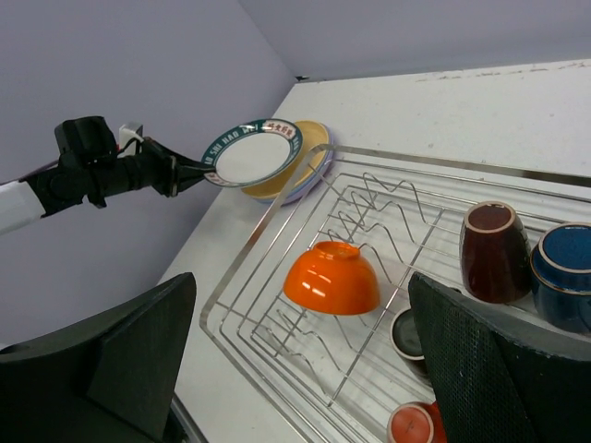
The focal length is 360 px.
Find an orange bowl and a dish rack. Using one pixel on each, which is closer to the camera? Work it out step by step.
Orange bowl: pixel (331, 281), depth: about 38.9 cm
Dish rack: pixel (331, 373), depth: about 45.2 cm
Comparison: 38.9 < 45.2
Closer: orange bowl
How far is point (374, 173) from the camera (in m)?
0.588
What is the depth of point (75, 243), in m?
0.738
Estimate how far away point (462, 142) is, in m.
0.517
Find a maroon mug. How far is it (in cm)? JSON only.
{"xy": [493, 237], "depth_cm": 30.8}
